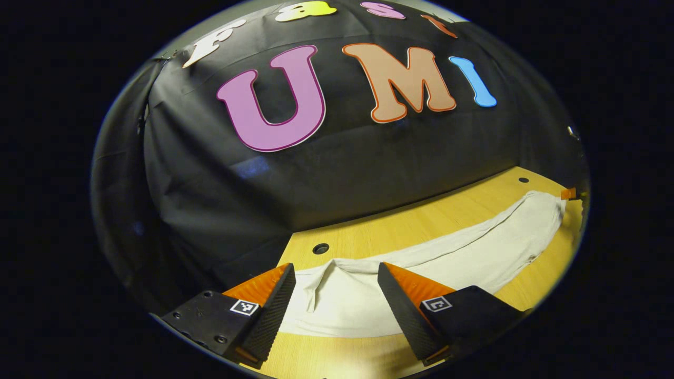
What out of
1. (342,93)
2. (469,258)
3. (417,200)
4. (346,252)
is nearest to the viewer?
(469,258)

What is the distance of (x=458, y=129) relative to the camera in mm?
417

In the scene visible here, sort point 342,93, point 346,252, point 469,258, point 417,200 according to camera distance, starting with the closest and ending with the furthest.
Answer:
point 469,258 < point 342,93 < point 346,252 < point 417,200

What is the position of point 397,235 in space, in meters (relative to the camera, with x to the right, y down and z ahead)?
(0.171, 0.133, 0.435)

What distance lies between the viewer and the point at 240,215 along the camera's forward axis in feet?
1.653

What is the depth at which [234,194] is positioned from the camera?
475mm

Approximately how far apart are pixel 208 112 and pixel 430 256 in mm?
728

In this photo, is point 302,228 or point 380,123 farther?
point 302,228

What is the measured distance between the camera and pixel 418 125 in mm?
410

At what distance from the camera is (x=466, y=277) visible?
0.203 meters

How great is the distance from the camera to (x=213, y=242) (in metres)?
0.477

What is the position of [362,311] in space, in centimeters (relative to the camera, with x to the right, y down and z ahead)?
(4.6, 23.9, 22.7)

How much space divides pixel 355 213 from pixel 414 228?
0.199 m

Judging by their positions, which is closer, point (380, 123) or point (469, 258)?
point (469, 258)

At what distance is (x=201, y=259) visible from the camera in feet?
1.501

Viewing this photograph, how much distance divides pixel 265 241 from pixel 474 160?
855 mm

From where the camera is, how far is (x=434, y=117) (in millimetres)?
401

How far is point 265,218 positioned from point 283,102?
416 millimetres

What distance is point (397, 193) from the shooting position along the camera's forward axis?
510 mm

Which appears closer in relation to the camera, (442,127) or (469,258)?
(469,258)

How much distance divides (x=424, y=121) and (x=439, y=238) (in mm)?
369

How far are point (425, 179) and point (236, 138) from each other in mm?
594

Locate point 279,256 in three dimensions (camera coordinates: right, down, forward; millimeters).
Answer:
(-221, 276, 584)
